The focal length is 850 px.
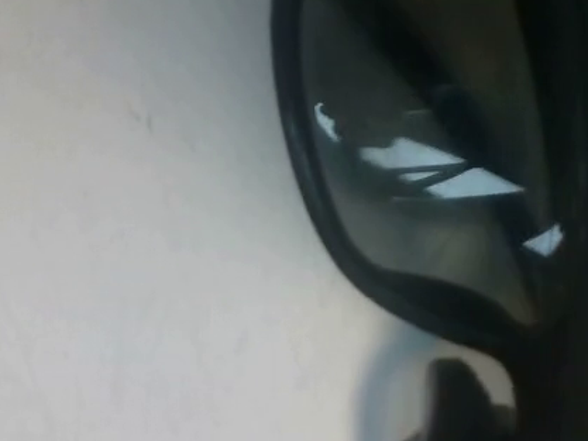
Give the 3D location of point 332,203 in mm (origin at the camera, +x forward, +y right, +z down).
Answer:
(129, 6, -3)

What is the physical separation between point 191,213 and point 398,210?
3.2 cm

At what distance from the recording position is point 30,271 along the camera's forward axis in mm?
134

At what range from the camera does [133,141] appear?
0.416ft

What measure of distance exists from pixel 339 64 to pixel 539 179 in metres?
0.034

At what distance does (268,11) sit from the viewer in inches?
4.75

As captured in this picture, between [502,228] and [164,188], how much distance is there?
0.170 feet

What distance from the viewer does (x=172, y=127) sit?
12.6 cm

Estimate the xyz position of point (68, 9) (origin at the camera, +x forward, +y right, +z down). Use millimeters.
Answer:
(121, -31, -29)

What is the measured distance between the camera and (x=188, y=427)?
14.4 centimetres

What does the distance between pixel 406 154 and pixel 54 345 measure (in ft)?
0.212

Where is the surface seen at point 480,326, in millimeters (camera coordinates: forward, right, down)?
(134, 30, 17)

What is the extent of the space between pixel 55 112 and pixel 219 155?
0.024m

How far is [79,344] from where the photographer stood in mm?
138

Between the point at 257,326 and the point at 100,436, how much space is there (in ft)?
0.111

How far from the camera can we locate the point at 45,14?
12.1 centimetres

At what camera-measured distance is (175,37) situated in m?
0.122

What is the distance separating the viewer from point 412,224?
0.130 m
